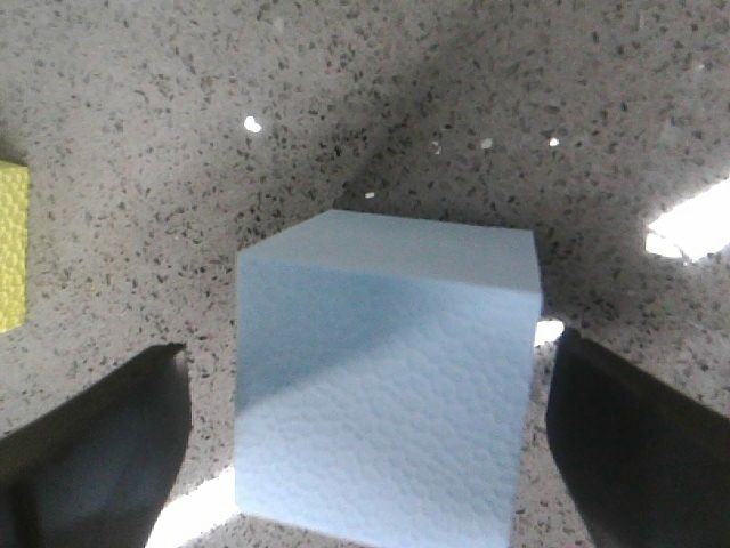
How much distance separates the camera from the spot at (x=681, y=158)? 14.3 centimetres.
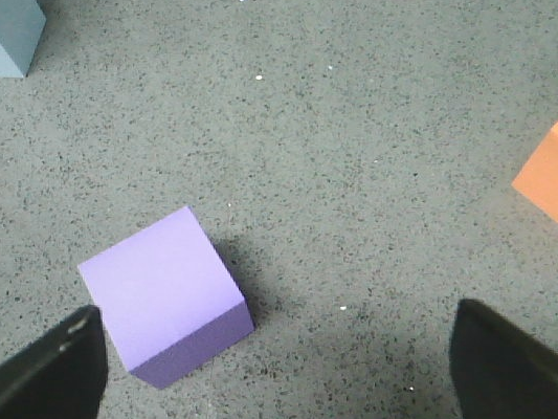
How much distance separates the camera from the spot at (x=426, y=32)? 39.1 centimetres.
